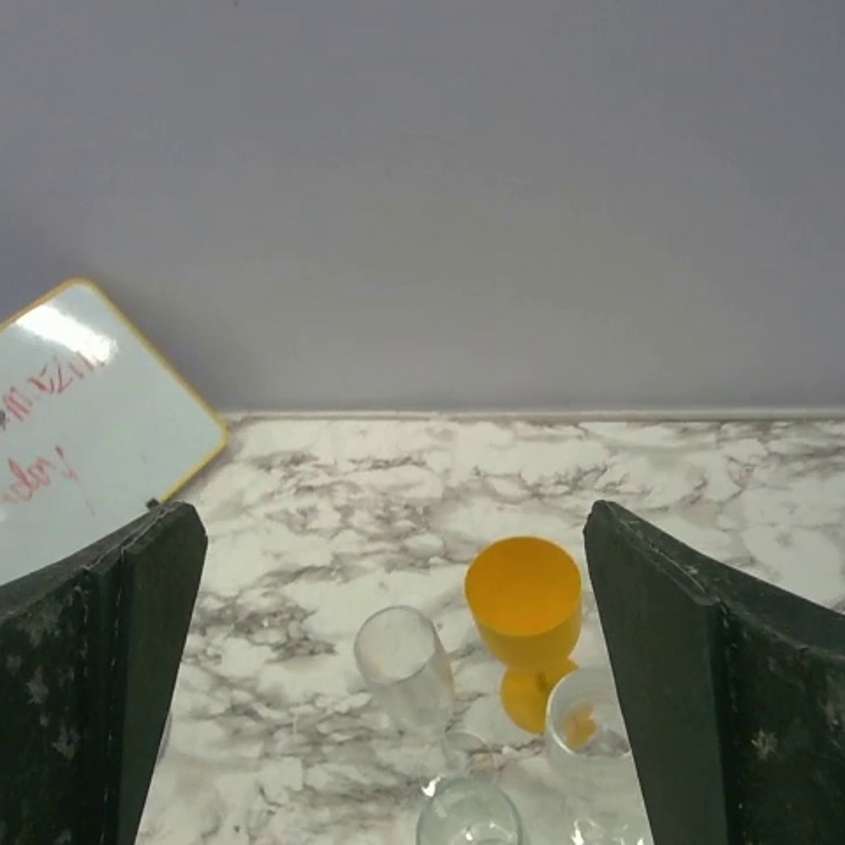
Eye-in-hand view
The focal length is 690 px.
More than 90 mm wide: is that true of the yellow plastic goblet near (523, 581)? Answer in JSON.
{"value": false}
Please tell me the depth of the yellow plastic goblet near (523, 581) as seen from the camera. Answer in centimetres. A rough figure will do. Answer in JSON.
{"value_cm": 53}
